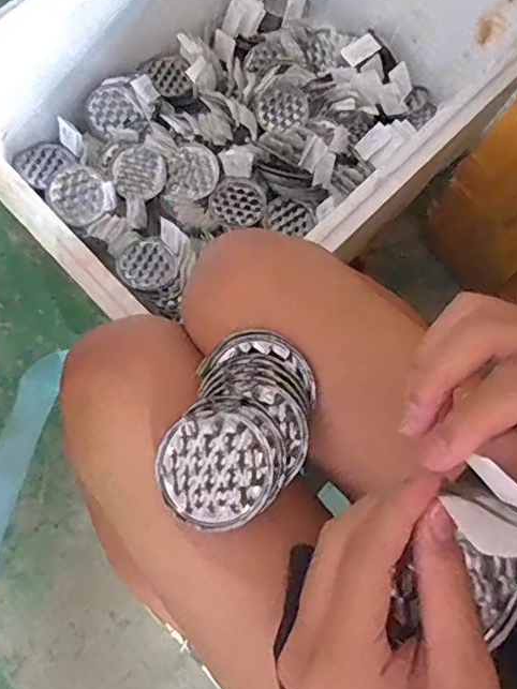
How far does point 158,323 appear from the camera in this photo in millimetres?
483

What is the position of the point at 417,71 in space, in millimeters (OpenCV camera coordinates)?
(234, -401, 847)

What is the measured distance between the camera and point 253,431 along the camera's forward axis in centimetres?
41.9

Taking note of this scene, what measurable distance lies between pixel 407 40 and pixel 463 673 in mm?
810

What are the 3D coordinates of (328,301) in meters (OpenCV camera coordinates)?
(0.052, -0.033, 0.446)

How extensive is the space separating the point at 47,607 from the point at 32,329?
0.359 metres

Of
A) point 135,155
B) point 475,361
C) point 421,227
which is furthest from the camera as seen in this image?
point 421,227

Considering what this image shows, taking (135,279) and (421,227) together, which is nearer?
(135,279)

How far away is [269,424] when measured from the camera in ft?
1.383

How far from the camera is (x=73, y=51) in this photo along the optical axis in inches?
27.95

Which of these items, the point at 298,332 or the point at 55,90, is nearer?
the point at 298,332

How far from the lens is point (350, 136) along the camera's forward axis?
0.879 m

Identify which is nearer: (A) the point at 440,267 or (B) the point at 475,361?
(B) the point at 475,361

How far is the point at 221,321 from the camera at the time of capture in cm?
43.9

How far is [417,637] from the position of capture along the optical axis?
0.823 feet

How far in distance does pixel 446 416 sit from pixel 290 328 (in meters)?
0.199

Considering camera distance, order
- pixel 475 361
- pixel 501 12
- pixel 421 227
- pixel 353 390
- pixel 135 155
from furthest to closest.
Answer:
1. pixel 421 227
2. pixel 135 155
3. pixel 501 12
4. pixel 353 390
5. pixel 475 361

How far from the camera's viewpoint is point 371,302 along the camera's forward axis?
464mm

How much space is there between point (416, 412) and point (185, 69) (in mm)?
725

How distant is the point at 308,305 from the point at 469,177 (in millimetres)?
371

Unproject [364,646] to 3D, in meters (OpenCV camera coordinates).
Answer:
(0.038, 0.107, 0.232)

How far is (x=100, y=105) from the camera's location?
0.791 m

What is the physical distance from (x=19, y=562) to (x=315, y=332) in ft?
1.902
